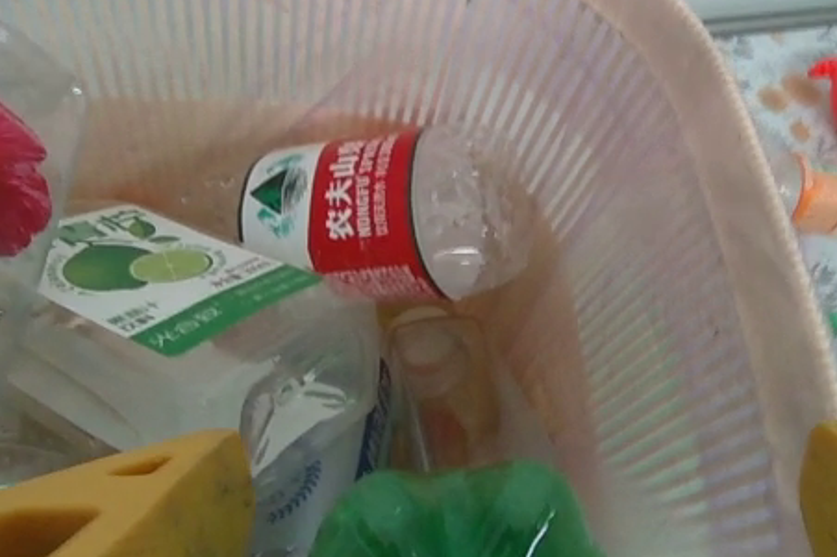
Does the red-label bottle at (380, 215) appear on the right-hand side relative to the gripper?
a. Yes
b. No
b.
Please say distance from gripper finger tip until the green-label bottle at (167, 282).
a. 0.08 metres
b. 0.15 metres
b.
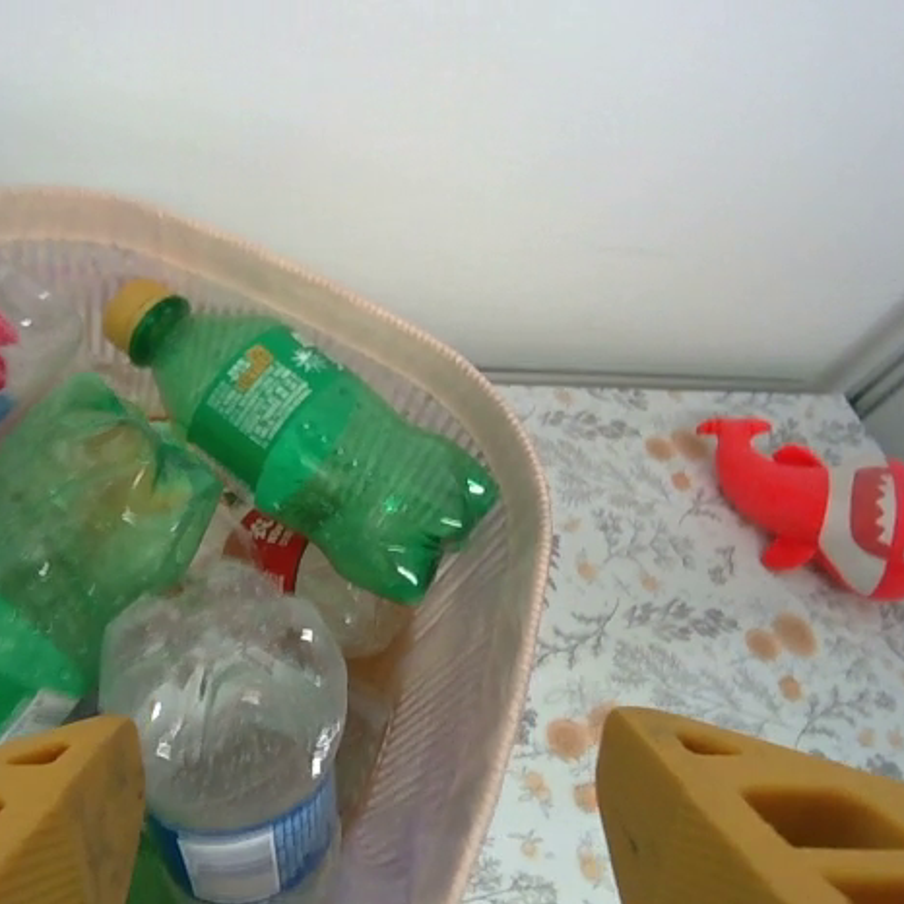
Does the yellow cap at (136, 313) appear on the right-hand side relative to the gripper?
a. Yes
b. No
b.
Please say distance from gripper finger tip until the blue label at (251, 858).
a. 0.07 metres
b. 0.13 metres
b.
